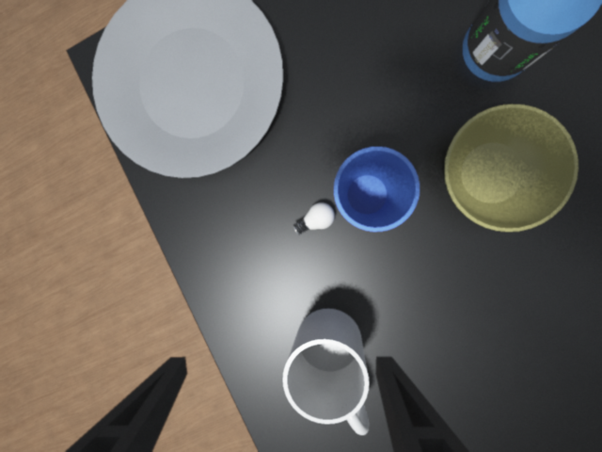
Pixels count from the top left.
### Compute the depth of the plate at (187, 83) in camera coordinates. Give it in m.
0.402 meters.

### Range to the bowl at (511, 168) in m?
0.370 meters.

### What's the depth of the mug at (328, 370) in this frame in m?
0.398 meters.

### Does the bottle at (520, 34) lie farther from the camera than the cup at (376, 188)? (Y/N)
N.

